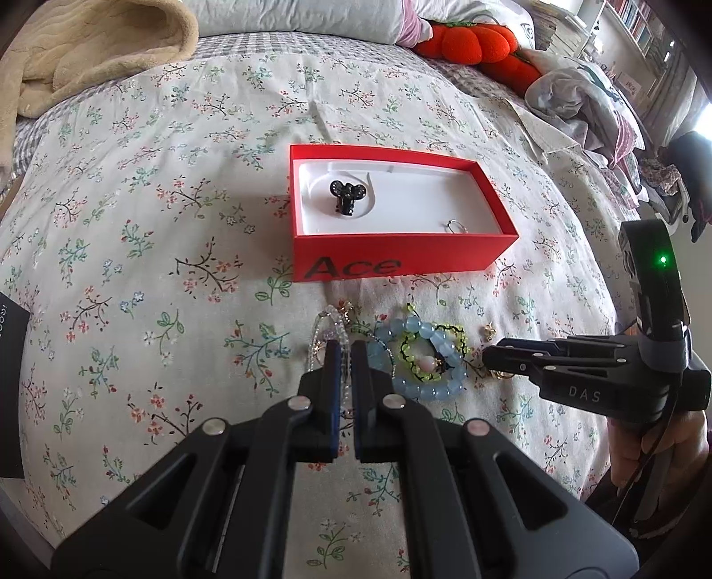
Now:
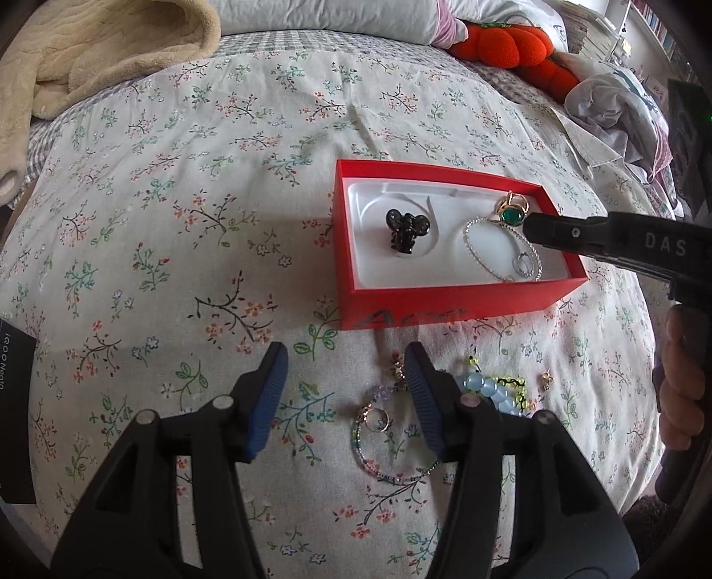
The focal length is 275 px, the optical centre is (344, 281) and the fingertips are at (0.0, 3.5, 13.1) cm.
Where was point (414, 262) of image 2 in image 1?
[353, 221]
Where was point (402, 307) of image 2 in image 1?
[342, 255]
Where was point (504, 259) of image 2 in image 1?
[437, 221]
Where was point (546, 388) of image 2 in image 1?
[489, 339]
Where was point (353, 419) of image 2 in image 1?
[305, 356]
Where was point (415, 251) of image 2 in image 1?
[355, 213]
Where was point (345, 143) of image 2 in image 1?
[303, 134]
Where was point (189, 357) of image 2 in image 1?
[169, 307]
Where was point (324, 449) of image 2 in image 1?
[281, 382]
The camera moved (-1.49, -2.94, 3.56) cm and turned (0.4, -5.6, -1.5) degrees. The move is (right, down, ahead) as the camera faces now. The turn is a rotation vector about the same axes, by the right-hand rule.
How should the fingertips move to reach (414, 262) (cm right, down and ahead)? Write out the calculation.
Same point in image 1: (353, 221)
Lens distortion: small
Corrected for the turn = (353, 221) rotated by (-0.4, 5.6, 1.5) degrees = (382, 223)
Shift in y = 223 - 262 = -39 px
Pixels from centre = 223 - 281 = -58 px
Depth = (focal length * move down - pixels from centre * move ahead) / shift = (275 * (-2.94) - (-58) * 3.56) / (-39) = (-808.5 - (-206.48)) / (-39) = -602.02 / (-39) = 15.4 cm
Right of the camera = (x - centre x) * depth / focal length = (414 - 344) * 15.4 / 275 = 3.9 cm
Down from the camera = (y - centre y) * depth / focal length = (262 - 281) * 15.4 / 275 = -1.1 cm
Offset = (right, down, depth) - fingertips = (3.9, -1.1, 15.4) - (0.0, 3.5, 13.1) = (3.9, -4.6, 2.3) cm
Would closing now pinch that exact spot? no
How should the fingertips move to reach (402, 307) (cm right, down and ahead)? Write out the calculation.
Same point in image 1: (342, 255)
Lens distortion: small
Corrected for the turn = (342, 255) rotated by (-0.4, 5.6, 1.5) degrees = (370, 257)
Shift in y = 257 - 307 = -50 px
Pixels from centre = 257 - 281 = -24 px
Depth = (focal length * move down - pixels from centre * move ahead) / shift = (275 * (-2.94) - (-24) * 3.56) / (-50) = (-808.5 - (-85.44)) / (-50) = -723.06 / (-50) = 14.5 cm
Right of the camera = (x - centre x) * depth / focal length = (402 - 344) * 14.5 / 275 = 3.1 cm
Down from the camera = (y - centre y) * depth / focal length = (307 - 281) * 14.5 / 275 = 1.4 cm
Offset = (right, down, depth) - fingertips = (3.1, 1.4, 14.5) - (0.0, 3.5, 13.1) = (3.1, -2.1, 1.4) cm
Would closing now pinch that exact spot? no
